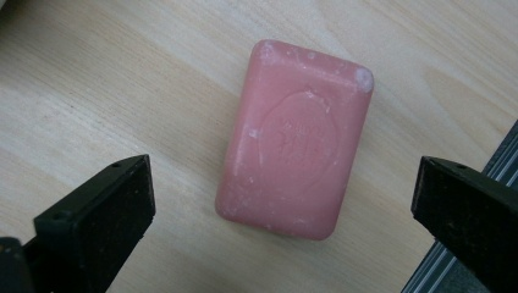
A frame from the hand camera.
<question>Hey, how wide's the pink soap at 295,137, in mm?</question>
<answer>50 millimetres</answer>
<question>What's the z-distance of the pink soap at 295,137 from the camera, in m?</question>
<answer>0.104 metres</answer>
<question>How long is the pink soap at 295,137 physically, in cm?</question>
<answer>7.4 centimetres</answer>
